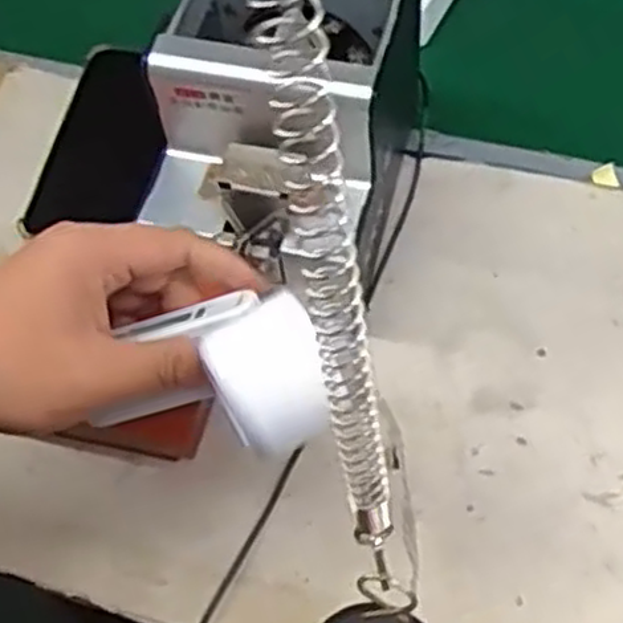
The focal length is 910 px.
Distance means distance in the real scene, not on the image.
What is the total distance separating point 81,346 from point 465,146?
1.051 ft

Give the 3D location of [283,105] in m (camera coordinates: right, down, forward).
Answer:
(-0.015, -0.109, 0.476)

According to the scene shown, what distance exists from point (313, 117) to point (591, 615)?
0.939 feet

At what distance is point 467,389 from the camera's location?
519 millimetres

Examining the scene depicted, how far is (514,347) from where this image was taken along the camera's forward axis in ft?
1.75

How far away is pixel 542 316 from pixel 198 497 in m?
0.23

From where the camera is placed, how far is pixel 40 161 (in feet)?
2.14

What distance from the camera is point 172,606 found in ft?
1.55

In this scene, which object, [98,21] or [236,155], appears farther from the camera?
[98,21]

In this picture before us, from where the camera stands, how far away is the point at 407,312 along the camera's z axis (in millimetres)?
552

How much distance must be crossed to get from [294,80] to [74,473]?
0.25m

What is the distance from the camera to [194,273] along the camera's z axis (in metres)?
0.42

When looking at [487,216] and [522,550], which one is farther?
[487,216]

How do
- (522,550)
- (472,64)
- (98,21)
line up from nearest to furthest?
1. (522,550)
2. (472,64)
3. (98,21)

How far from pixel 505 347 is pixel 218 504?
18.7 centimetres

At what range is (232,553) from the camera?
1.583 feet

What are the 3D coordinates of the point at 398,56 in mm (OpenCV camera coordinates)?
(55, -162, 570)

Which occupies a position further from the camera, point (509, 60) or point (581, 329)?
point (509, 60)

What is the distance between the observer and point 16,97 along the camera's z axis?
0.69 meters

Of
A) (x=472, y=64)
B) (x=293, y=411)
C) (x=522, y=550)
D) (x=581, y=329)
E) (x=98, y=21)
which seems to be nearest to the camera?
(x=293, y=411)

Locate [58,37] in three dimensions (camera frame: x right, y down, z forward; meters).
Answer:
(-0.272, -0.296, 0.981)

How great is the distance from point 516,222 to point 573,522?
0.20m

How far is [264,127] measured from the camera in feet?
1.60
